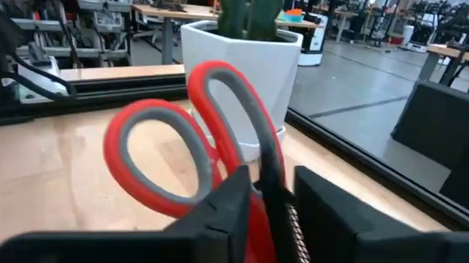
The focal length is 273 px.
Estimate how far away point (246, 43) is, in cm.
25.0
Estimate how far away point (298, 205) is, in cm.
9.6
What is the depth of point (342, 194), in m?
0.077
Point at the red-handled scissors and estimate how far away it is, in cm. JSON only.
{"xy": [192, 137], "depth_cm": 10.8}
